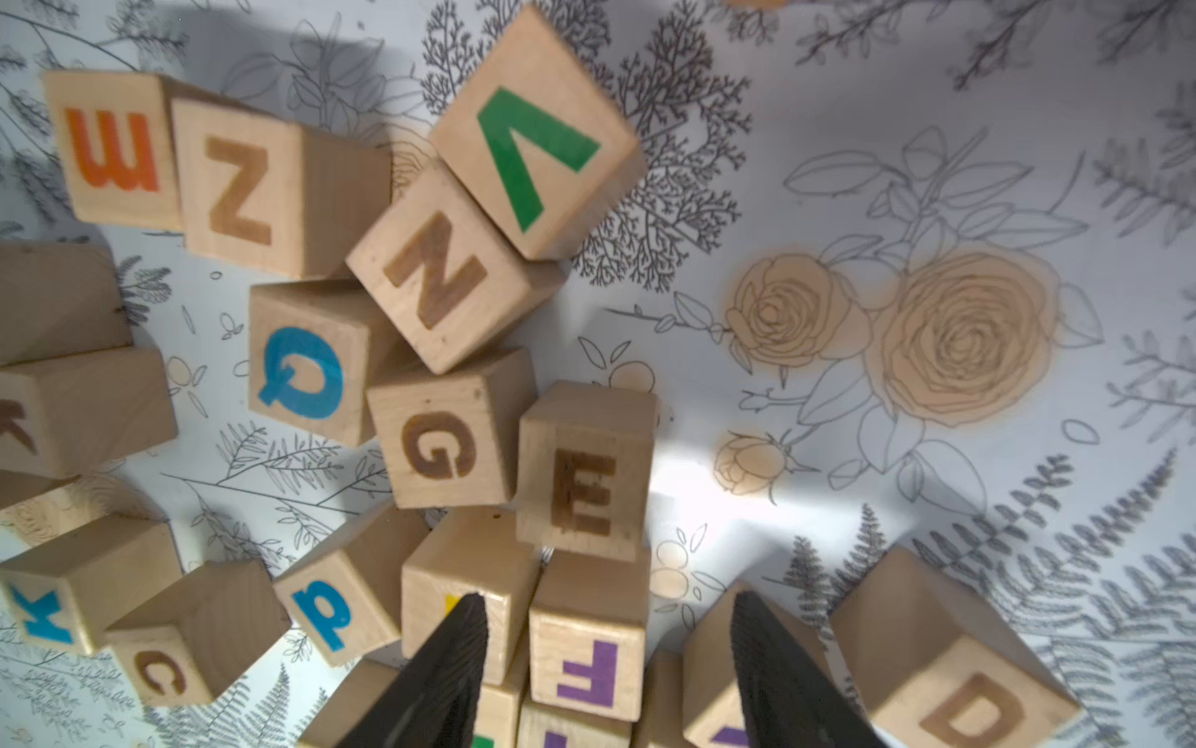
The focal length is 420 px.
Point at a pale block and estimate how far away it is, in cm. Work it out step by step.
Location: (587, 440)
Edge pixels: (519, 462), (648, 477)
Span in pixels = sqrt((648 - 519)^2 + (477 - 462)^2) = 130 px
True span ≈ 2.9 cm
Distance = focal length * true span / span in pixels = 420 * 2.9 / 130 = 9.4 cm
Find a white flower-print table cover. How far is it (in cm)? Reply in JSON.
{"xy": [886, 276], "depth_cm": 9.9}
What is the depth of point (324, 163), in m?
0.090
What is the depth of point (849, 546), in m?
0.117
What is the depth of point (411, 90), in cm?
10.5
